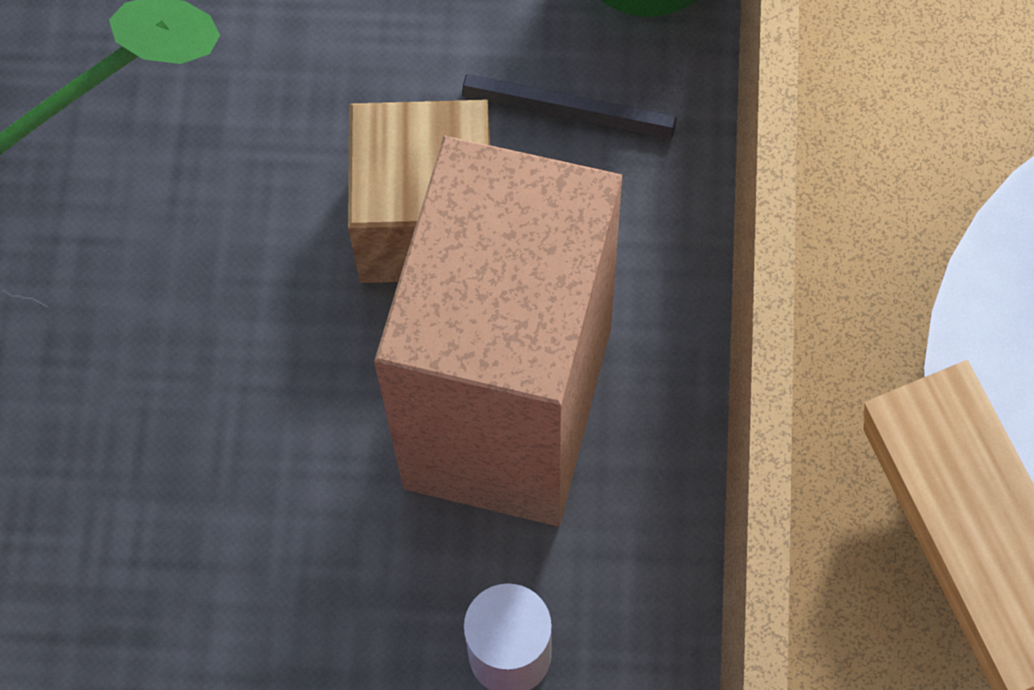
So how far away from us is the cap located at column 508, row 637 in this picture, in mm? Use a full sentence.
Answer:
Seen from the camera, the cap located at column 508, row 637 lies at a depth of 505 mm.
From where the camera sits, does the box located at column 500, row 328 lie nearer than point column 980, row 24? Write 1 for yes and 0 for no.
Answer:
1
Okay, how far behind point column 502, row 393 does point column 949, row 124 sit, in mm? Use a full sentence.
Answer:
Relative to the camera, point column 949, row 124 is deeper than point column 502, row 393 by 131 mm.
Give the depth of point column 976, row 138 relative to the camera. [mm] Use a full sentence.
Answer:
Judging by eye, point column 976, row 138 is 590 mm from the camera.
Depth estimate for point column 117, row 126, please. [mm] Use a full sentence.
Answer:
From the lens, point column 117, row 126 is about 600 mm away.
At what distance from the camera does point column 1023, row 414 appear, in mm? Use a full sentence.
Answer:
The range from the camera to point column 1023, row 414 is 547 mm.
